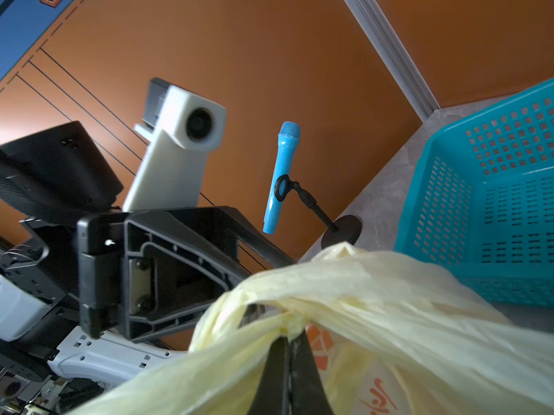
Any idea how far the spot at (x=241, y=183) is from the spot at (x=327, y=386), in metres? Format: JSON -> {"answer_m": 0.58}
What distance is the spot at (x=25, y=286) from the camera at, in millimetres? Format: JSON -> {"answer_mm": 237}
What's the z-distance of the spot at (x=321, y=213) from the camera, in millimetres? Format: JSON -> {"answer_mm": 553}
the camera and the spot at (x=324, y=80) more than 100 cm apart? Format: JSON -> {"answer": false}
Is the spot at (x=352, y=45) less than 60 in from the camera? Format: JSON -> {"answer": true}
